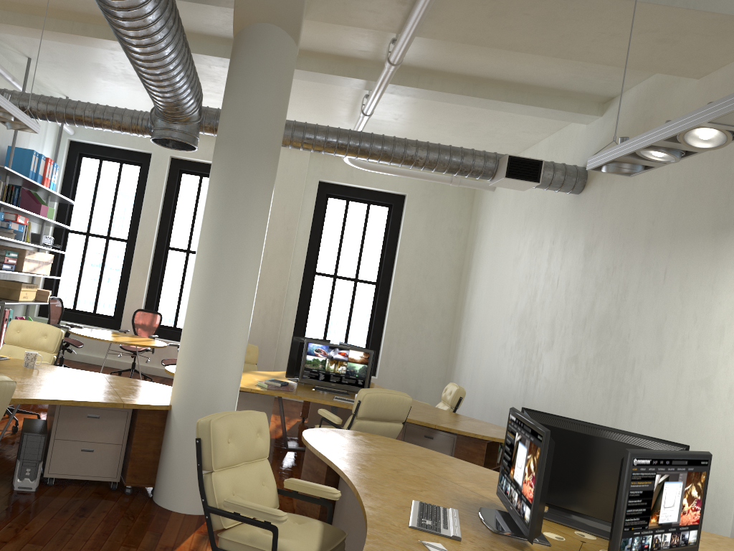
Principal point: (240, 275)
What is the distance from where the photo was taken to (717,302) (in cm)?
475

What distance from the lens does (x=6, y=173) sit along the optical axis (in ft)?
28.4

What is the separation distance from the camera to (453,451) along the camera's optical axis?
6372 millimetres

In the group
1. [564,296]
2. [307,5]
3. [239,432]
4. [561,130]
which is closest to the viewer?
[239,432]

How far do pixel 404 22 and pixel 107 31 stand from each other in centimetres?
359

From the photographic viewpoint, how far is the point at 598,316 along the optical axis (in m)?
6.39

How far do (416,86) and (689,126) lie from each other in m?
4.14

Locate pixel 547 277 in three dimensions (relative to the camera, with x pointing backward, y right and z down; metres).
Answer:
(-7.73, 3.74, 0.02)

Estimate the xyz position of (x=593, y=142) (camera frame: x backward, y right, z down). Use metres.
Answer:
(-7.13, 3.97, -1.49)

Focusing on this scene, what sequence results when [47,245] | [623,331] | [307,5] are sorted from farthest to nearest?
[47,245]
[623,331]
[307,5]

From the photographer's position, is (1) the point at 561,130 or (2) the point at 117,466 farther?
(1) the point at 561,130

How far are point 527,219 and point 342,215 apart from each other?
419 inches

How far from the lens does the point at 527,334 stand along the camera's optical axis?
8006mm

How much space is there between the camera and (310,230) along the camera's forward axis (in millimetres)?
11548

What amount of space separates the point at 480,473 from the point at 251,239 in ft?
7.52

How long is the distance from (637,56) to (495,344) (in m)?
4.75

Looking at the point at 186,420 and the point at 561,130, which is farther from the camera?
the point at 561,130

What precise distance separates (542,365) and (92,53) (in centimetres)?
681

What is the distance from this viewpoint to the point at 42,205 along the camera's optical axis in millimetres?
9906

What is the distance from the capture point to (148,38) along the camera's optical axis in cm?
454

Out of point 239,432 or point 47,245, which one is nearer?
point 239,432

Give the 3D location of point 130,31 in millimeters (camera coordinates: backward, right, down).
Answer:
(-4399, -761, -1689)

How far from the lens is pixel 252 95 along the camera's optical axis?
15.7 feet
